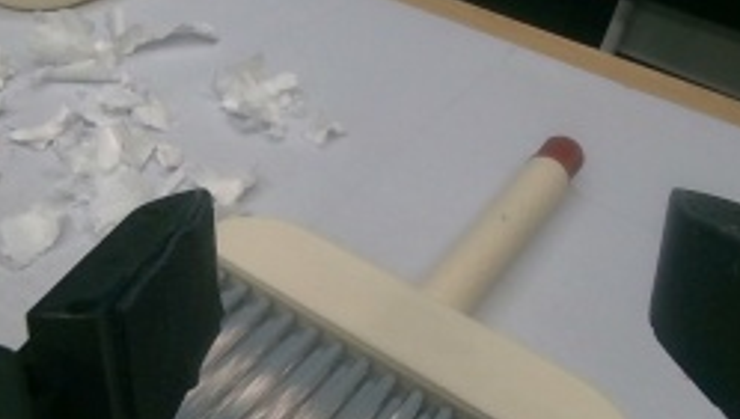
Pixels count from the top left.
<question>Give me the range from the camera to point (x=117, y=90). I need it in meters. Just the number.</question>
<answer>0.326</answer>
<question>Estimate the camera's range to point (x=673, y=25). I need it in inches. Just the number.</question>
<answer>60.9</answer>
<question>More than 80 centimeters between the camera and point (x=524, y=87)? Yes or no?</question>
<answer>no</answer>
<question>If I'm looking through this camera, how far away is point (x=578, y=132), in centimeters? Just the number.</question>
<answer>36.6</answer>
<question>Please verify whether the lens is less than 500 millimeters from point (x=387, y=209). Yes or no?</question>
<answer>yes</answer>
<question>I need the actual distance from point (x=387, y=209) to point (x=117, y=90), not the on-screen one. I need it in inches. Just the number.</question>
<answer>6.0</answer>
